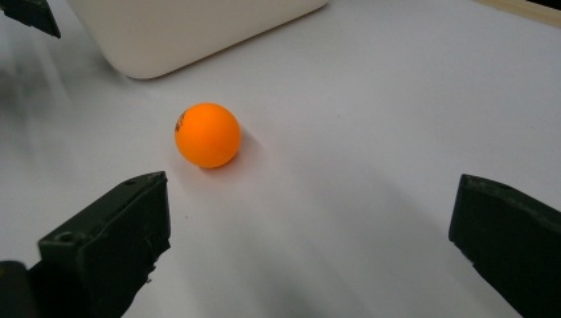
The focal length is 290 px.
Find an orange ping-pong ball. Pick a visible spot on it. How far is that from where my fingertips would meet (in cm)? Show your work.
Where the fingertips would meet: at (302, 175), depth ≈ 11.2 cm
Orange ping-pong ball: at (207, 127), depth ≈ 16.6 cm
Ahead = object depth − fingertip depth = 16.6 − 11.2 = 5.4 cm
Right of the fingertips ≈ -5.1 cm
Down from the fingertips ≈ -2.4 cm
Total distance = √(ahead² + right² + down²) = √(5.4² + (-5.1)² + (-2.4)²) = 7.8 cm
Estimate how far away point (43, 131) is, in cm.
22.2
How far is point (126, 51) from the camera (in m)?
0.223
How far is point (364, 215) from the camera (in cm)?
16.3
